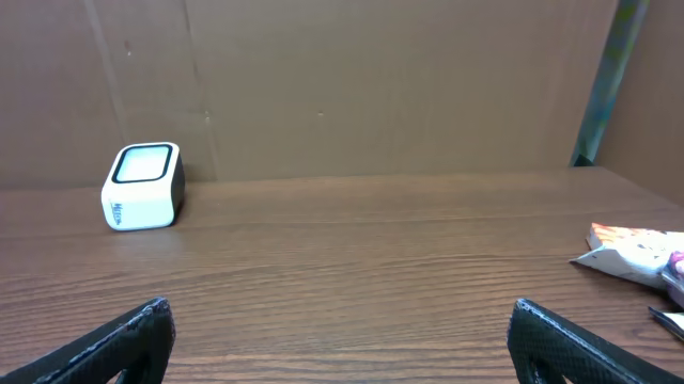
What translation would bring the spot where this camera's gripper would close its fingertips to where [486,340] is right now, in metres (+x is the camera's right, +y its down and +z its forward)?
(0.131, 0.098, 0.209)

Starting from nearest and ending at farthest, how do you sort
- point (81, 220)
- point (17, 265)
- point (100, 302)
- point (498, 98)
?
point (100, 302)
point (17, 265)
point (81, 220)
point (498, 98)

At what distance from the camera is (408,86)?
581 millimetres

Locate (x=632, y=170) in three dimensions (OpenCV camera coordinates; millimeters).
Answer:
(518, -36, 606)

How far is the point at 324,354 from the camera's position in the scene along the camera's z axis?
295 millimetres

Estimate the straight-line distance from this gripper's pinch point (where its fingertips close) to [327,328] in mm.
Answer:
245

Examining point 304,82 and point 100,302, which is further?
point 304,82

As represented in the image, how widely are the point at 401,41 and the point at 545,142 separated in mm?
331

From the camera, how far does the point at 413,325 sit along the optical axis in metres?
0.322

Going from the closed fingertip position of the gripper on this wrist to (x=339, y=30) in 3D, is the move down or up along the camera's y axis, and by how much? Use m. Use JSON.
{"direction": "up", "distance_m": 0.285}

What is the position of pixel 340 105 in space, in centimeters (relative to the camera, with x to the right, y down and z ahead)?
(0.2, -14.5, 58.7)

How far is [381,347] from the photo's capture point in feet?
0.989

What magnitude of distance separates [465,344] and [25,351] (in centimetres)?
38.8

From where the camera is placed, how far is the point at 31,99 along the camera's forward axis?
55.8cm

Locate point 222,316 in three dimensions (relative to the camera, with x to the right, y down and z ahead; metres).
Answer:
(-0.113, 0.123, 0.337)

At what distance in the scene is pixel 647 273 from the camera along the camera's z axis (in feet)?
1.134

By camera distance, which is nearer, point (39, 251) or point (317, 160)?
point (39, 251)

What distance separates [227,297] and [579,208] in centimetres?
51.3

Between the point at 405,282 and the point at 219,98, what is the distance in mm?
418

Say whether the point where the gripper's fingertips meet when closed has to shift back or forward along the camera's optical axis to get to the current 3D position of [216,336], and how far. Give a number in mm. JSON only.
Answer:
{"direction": "forward", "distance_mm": 220}

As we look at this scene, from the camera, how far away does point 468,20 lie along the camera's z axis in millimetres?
541

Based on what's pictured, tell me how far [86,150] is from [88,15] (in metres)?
0.221

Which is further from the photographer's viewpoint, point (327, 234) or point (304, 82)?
point (304, 82)

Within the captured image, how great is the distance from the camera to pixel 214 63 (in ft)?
1.800

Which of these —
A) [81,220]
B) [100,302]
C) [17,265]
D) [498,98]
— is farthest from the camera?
[498,98]

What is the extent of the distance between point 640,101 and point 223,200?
28.25 inches

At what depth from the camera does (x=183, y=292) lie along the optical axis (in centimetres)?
36.7
